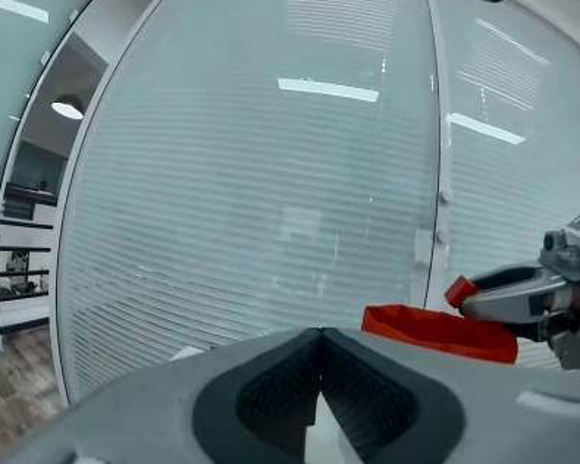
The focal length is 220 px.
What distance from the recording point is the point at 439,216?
0.429 meters

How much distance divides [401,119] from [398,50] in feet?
0.826

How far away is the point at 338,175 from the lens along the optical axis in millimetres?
486

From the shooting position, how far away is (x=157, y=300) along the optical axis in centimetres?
51.6

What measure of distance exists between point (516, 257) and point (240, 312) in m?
0.719

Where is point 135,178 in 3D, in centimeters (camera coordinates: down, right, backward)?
(-14.1, -42.1, -54.3)

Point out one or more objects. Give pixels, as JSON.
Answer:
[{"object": "bowl", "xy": [441, 331]}]

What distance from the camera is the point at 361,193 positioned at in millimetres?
478

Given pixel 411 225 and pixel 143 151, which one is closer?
pixel 411 225

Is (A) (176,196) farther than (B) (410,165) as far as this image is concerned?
Yes

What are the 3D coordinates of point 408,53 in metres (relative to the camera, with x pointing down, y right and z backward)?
(-0.531, 0.334, -0.482)

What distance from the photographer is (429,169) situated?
460 millimetres

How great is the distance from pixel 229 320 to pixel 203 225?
229mm

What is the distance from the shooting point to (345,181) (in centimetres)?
48.4

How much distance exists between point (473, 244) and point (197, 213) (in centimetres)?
67.0

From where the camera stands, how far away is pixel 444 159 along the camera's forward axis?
0.437 meters

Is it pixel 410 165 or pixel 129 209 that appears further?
pixel 129 209

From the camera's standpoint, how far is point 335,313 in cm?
46.9
